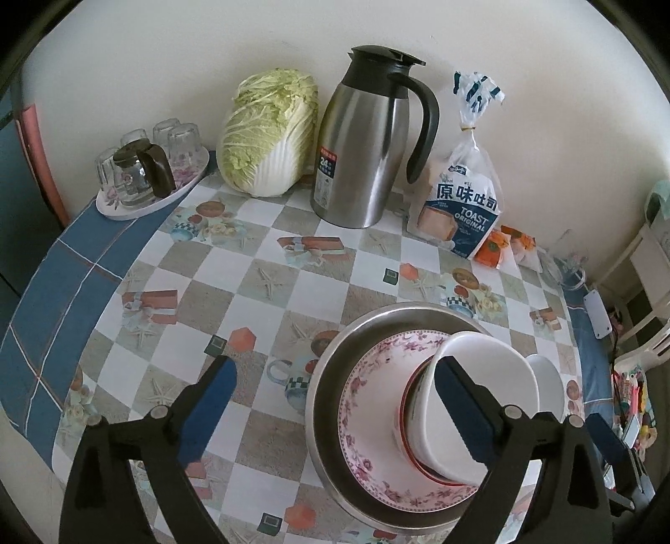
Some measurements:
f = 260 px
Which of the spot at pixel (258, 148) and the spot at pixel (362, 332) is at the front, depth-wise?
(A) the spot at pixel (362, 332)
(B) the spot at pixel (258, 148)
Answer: A
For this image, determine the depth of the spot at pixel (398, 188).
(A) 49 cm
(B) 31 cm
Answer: A
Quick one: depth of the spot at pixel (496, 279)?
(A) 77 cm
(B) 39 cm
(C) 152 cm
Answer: B
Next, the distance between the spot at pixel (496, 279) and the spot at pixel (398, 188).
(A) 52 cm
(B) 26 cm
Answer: B
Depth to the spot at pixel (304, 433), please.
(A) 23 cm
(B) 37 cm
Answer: A
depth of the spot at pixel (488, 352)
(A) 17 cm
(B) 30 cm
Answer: A
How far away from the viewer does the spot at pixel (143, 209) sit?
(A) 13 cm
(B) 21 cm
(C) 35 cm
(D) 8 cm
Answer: C
